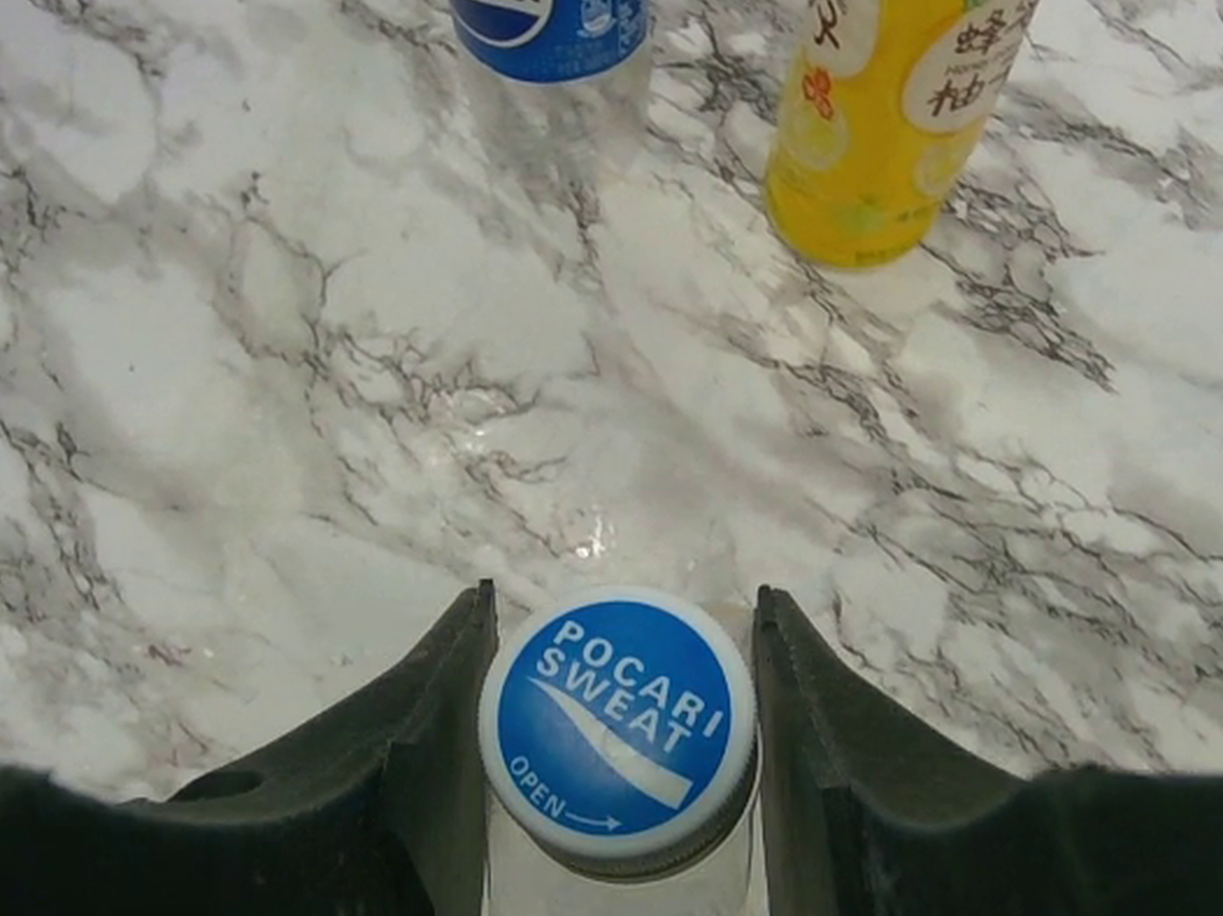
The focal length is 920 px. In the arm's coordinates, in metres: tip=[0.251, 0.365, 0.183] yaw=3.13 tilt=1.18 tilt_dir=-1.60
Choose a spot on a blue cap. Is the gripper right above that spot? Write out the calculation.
Blue cap: pixel (614, 705)
Going straight down, the gripper lands at: (652, 707)
Error right in the picture ≈ -0.002 m
Error up in the picture ≈ -0.019 m
Picture right, in the arm's axes = (cos(yaw), sin(yaw)) = (cos(3.13), sin(3.13)) = (-1.000, 0.012)
Picture up, in the arm's axes = (-sin(yaw), cos(yaw)) = (-0.012, -1.000)
Move = error right × picture right + error up × picture up = -0.002 × (-1.000, 0.012) + (-0.019) × (-0.012, -1.000) = (0.002, 0.019) m
New position = tip + move = (0.251, 0.365) + (0.002, 0.019) = (0.253, 0.384) m
Distance to move = √(0.002² + 0.019²) = 0.019 m
Lined up (within 0.02 m)? 0.019 < 0.02, so yes
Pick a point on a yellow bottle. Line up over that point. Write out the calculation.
Yellow bottle: pixel (914, 31)
Going straight down, the gripper lands at: (652, 707)
Error right in the picture ≈ 0.071 m
Error up in the picture ≈ 0.160 m
Picture right, in the arm's axes = (cos(yaw), sin(yaw)) = (cos(3.13), sin(3.13)) = (-1.000, 0.012)
Picture up, in the arm's axes = (-sin(yaw), cos(yaw)) = (-0.012, -1.000)
Move = error right × picture right + error up × picture up = 0.071 × (-1.000, 0.012) + 0.160 × (-0.012, -1.000) = (-0.073, -0.159) m
New position = tip + move = (0.251, 0.365) + (-0.073, -0.159) = (0.178, 0.206) m
Distance to move = √((-0.073)² + (-0.159)²) = 0.175 m
Lined up already (within 0.02 m)? 0.175 ≥ 0.02, so no
